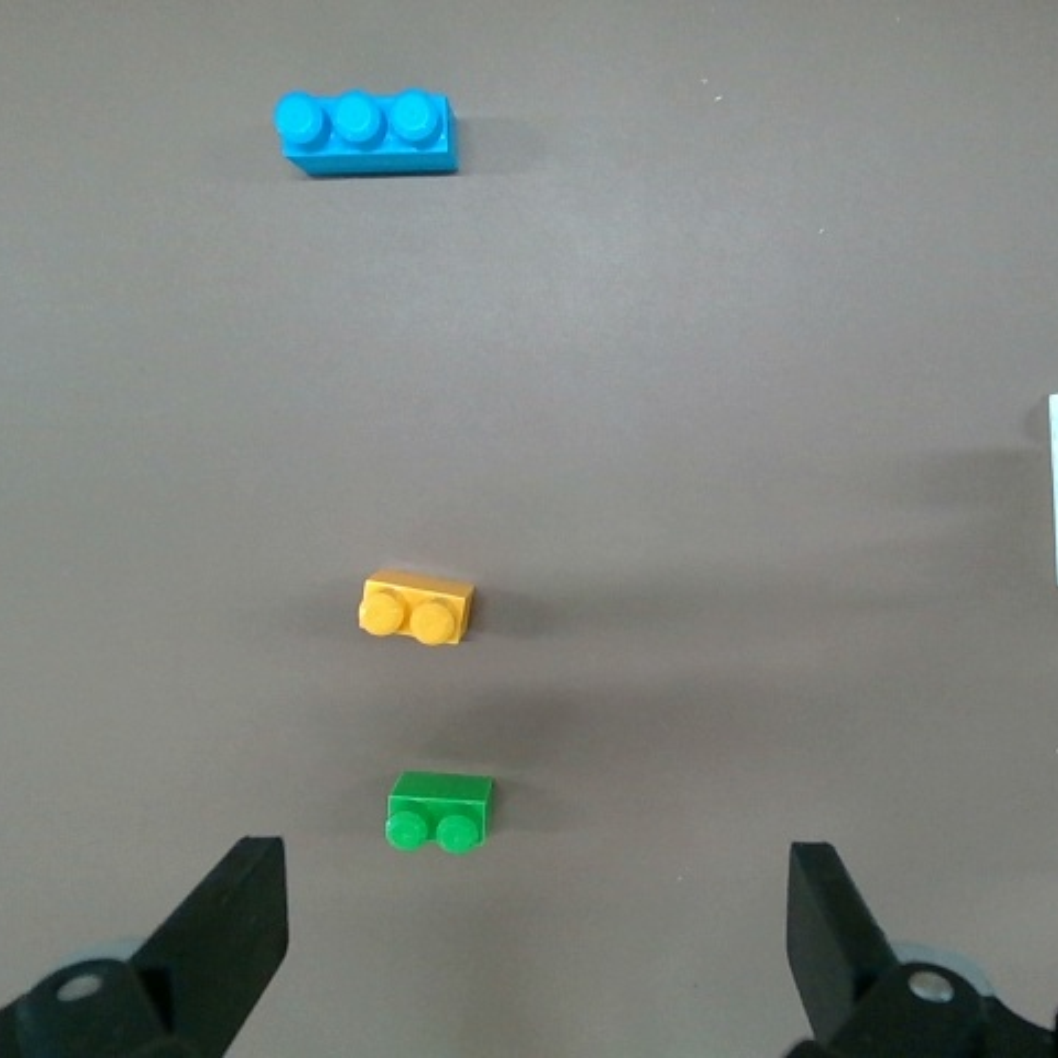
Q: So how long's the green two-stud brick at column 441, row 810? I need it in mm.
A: 67 mm
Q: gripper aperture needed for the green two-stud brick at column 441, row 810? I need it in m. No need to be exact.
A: 0.05 m
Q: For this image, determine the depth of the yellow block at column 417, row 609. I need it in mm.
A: 515 mm
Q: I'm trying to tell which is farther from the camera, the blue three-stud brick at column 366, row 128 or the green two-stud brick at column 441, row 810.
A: the green two-stud brick
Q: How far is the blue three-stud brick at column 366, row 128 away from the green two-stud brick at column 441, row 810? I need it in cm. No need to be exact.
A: 41 cm
